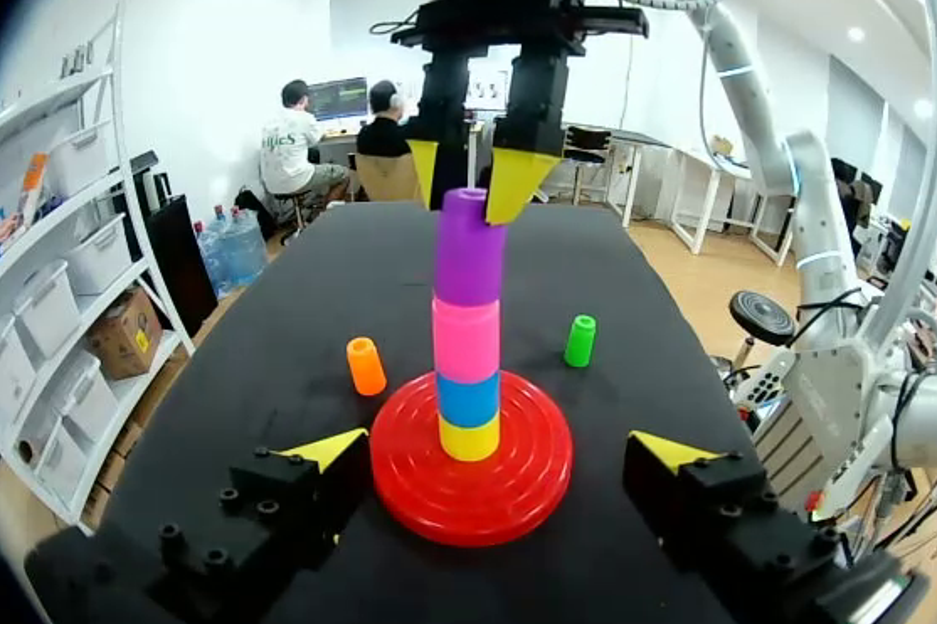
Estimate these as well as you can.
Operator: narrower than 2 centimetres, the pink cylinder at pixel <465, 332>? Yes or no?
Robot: no
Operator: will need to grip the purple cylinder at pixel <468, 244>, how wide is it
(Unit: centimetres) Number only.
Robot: 3.2
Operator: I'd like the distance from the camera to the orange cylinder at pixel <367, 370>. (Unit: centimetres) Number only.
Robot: 31.6
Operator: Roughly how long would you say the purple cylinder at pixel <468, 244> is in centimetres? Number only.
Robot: 5.9
